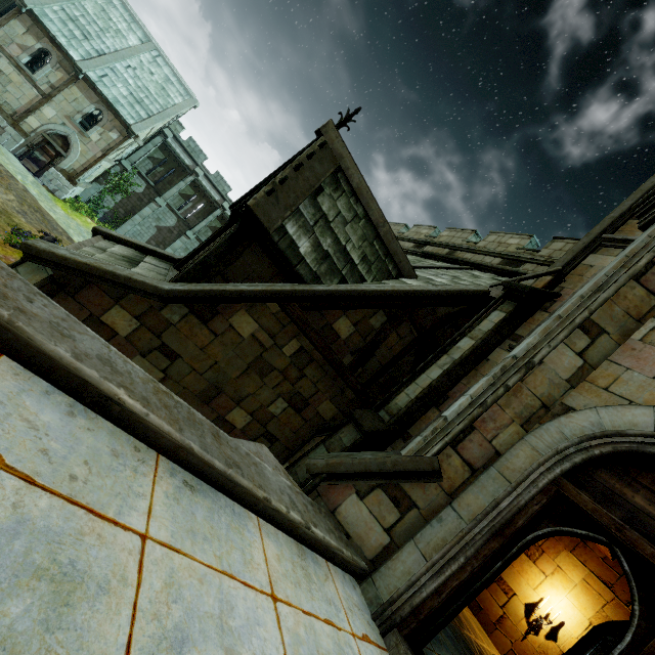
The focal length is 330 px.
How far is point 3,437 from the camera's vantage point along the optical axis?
178cm

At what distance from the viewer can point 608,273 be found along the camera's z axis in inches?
196

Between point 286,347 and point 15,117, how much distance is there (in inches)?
1127

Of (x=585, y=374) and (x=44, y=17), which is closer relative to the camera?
(x=585, y=374)

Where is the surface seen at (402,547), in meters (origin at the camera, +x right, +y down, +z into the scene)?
(0.99, 2.89, 4.31)

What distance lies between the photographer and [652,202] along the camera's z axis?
18.0 ft

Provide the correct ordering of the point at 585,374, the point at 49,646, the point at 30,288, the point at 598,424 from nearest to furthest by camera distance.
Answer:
the point at 49,646
the point at 30,288
the point at 598,424
the point at 585,374

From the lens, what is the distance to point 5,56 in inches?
829

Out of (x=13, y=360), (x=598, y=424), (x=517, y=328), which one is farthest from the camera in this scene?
(x=517, y=328)

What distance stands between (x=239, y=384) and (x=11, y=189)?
21845 millimetres

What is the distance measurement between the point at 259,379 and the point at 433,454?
179 inches

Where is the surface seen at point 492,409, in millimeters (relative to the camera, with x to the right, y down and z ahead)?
(2330, 1162, 4617)

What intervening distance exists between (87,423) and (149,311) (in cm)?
456

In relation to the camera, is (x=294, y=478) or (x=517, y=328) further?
(x=517, y=328)

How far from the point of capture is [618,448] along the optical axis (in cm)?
376

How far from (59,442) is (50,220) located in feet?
83.2

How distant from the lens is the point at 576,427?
415 centimetres

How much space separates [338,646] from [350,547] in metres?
1.39

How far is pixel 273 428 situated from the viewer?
841 cm

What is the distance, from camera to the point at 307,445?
8836mm

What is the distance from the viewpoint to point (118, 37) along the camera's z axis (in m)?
24.4

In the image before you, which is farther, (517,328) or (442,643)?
(517,328)

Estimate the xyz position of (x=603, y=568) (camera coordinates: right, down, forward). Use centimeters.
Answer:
(692, 605, 822)
